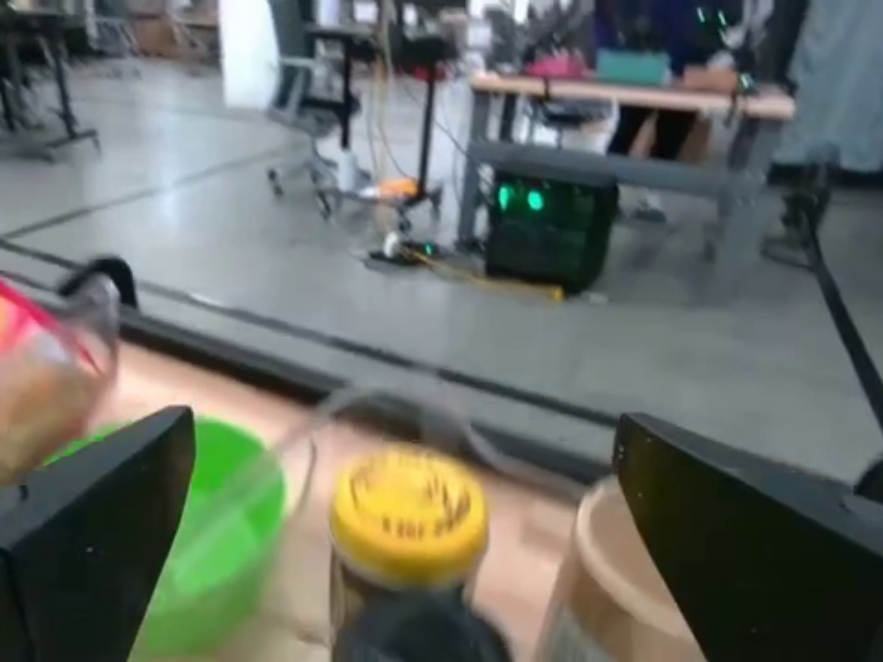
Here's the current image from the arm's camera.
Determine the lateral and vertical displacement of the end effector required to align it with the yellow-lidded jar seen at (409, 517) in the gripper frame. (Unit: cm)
right 0.5; down 5.6

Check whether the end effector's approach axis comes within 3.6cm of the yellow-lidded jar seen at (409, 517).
no

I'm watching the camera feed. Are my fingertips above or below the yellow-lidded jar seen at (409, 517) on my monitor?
above

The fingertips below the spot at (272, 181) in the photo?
yes

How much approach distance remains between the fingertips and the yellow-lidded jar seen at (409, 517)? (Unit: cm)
4.9

